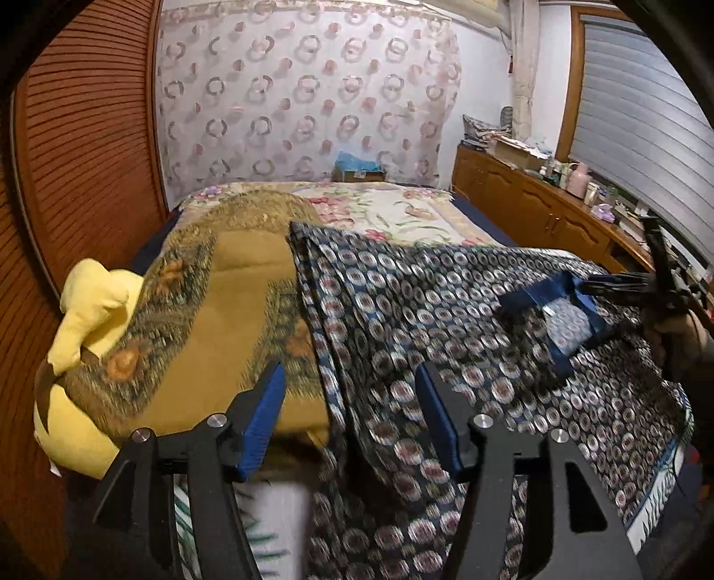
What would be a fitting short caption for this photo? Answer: Gripper facing a fabric-covered bed
What's the distance from my viewpoint to the spot at (338, 366)? Report lengths in mm. Leave out the unit. Answer: 150
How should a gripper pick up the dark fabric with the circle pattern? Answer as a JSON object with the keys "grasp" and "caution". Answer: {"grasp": "pinch an edge or a raised fold", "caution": "lift slowly so it does not snag or drag other fabric"}
please estimate depth for the spot at (569, 169)
Report lengths in mm. Leave out the unit. Answer: 1224
Find the distance between the mustard blanket @ (241, 304) and the camera. Report lengths in mm. Leave out the unit. Answer: 198
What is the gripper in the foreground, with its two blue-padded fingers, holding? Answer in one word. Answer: Nothing
Estimate depth: the spot at (567, 224). Report lengths in mm. Leave out the unit. Answer: 1134
